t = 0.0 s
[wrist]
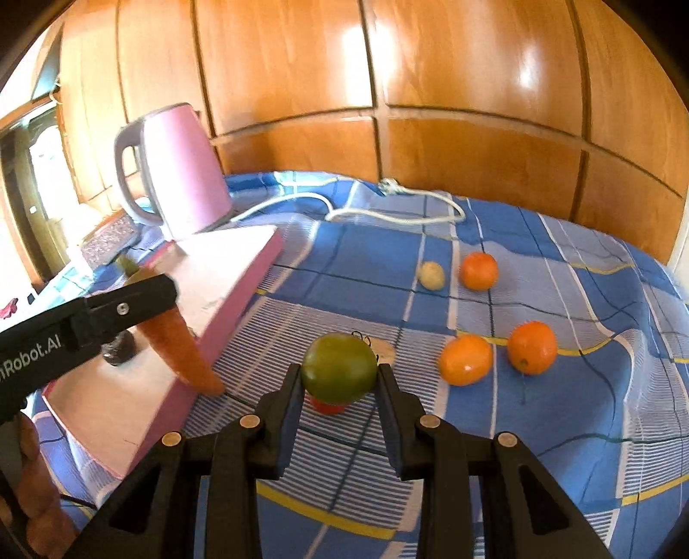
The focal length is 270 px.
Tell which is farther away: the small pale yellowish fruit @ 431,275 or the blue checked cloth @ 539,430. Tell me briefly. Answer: The small pale yellowish fruit, it's more distant.
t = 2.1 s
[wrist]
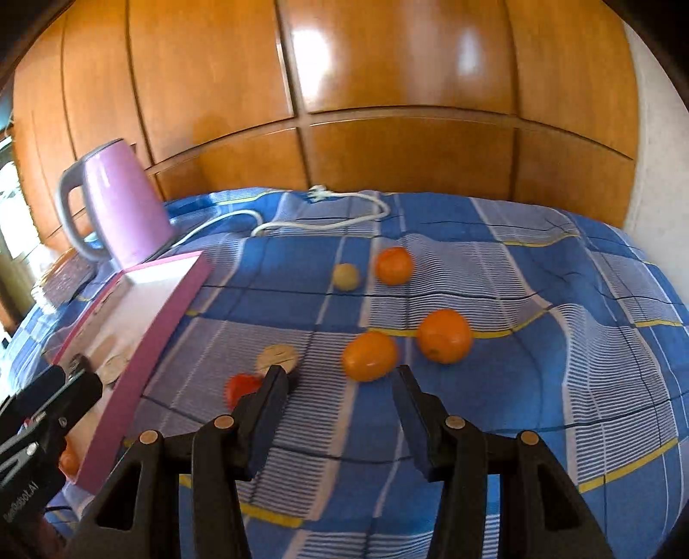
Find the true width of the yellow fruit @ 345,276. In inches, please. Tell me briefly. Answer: It measures about 1.1 inches.
